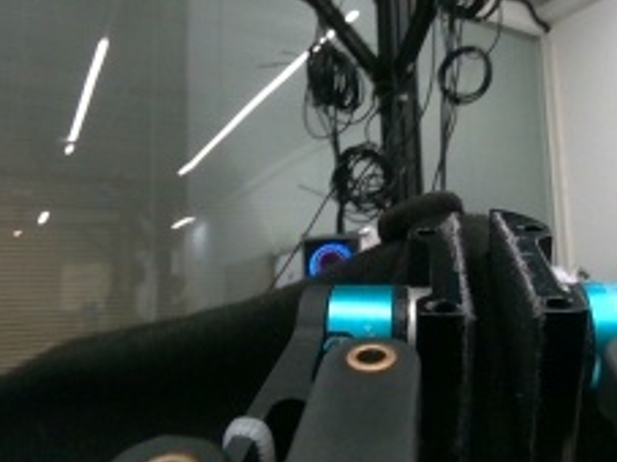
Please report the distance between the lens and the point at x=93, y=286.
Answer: Maybe 259.6 cm.
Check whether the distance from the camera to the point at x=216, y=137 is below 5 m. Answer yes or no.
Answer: Yes.
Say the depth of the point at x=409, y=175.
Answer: Maybe 141.0 cm.
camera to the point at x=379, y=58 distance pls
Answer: I'd say 152.7 cm.
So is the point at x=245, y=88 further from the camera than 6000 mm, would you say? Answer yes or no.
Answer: No.
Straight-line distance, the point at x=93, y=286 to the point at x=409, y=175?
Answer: 165.9 cm
